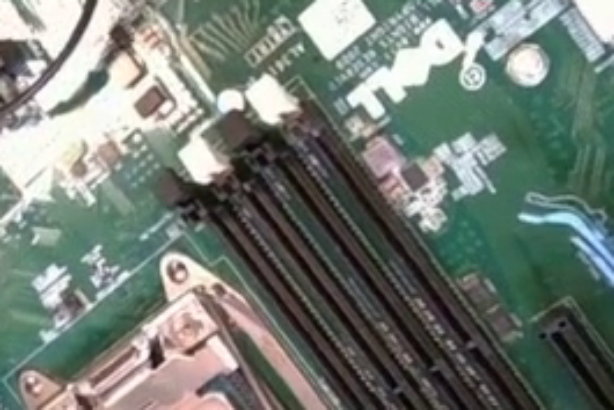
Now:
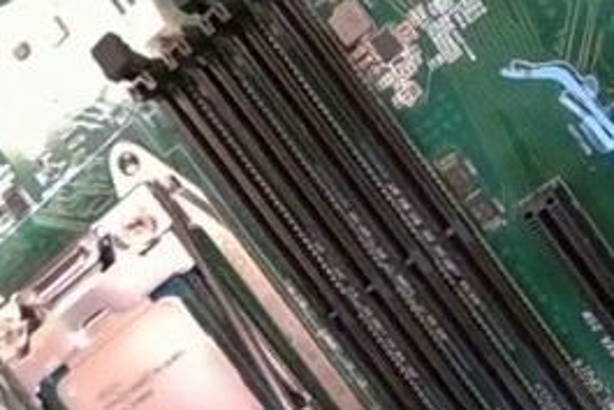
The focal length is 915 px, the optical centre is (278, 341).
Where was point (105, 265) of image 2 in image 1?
[155, 362]
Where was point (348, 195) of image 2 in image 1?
[378, 307]
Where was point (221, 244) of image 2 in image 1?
[261, 345]
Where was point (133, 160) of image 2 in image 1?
[181, 269]
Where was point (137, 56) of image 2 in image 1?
[189, 184]
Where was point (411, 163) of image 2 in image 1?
[436, 282]
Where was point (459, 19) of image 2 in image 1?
[481, 157]
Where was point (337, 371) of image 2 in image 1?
out of view
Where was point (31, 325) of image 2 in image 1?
out of view
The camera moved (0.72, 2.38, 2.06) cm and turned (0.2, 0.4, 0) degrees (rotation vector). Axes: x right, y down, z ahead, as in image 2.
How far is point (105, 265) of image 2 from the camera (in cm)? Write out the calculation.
In image 1: (155, 362)
Lens distortion: small
With the camera's turn undone = (155, 362) rotated by (-0.2, -0.4, 0) degrees = (148, 365)
Parallax in y = 365 - 265 = 100 px
Pixels from centre = 365 - 341 = 24 px
Depth = (focal length * move down - pixels from centre * move ahead) / parallax = (915 * 2.38 - 24 * 2.06) / 100 = (2177.7 - 49.44) / 100 = 2128.26 / 100 = 21.3 cm
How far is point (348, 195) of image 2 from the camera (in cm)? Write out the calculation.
In image 1: (378, 307)
Lens distortion: small
With the camera's turn undone = (378, 307) rotated by (-0.2, -0.4, 0) degrees = (372, 310)
Parallax in y = 310 - 195 = 115 px
Pixels from centre = 310 - 341 = -31 px
Depth = (focal length * move down - pixels from centre * move ahead) / parallax = (915 * 2.38 - (-31) * 2.06) / 115 = (2177.7 - (-63.86)) / 115 = 2241.56 / 115 = 19.5 cm
